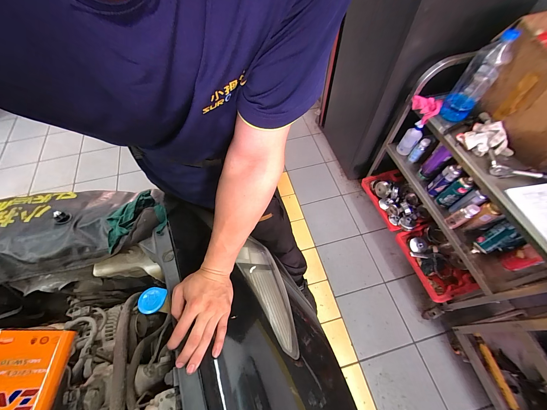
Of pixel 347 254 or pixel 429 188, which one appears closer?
pixel 429 188

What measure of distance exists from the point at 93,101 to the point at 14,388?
49.9 centimetres

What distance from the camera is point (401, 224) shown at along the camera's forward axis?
4.225 ft

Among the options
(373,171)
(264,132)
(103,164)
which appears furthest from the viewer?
(103,164)

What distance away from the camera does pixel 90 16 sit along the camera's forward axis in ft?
0.553

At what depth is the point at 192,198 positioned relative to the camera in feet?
2.109

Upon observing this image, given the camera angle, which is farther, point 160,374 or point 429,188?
point 429,188

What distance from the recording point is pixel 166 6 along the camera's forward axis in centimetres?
17.9

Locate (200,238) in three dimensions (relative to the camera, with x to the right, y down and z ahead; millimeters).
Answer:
(-186, 87, 606)

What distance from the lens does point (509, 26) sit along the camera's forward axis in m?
0.804

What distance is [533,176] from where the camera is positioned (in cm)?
79.6

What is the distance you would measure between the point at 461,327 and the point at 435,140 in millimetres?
926

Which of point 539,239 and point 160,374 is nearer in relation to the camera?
point 160,374

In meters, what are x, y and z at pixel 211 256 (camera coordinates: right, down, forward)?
(-0.121, 0.101, 0.464)

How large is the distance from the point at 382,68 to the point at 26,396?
141.3cm

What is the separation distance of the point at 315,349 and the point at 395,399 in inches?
32.04

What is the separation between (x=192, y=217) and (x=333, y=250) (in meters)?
1.026

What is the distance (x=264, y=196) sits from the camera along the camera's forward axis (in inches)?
14.79

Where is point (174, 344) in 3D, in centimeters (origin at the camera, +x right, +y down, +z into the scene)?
(-17.3, 24.6, 41.8)

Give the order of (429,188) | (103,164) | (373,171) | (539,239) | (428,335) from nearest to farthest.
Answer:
(539,239) < (429,188) < (428,335) < (373,171) < (103,164)

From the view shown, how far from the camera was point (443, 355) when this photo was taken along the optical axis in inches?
46.70

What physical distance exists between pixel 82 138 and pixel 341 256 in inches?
88.75

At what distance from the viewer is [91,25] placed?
0.174 metres
